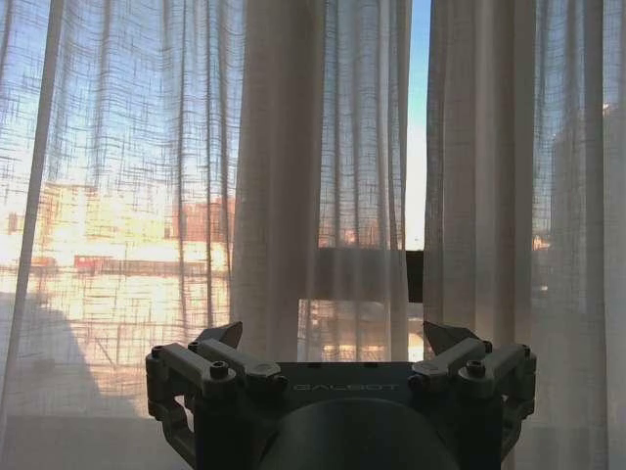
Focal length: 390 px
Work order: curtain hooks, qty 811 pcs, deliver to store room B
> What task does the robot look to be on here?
It looks like the robot is approaching the window, possibly to open or close the curtains.
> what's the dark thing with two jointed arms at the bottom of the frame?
the robot's gripper
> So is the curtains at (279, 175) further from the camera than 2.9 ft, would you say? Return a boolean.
True
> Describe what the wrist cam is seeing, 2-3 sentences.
The camera faces a window covered by sheer, light-coloured curtains, with a narrow gap showing blue sky. Sunlit buildings are faintly visible through the fabric. A dark two-finger gripper sits at the bottom of the frame, with its fingers wide apart.
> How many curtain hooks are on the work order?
The work order lists 811 pcs of curtain hooks.
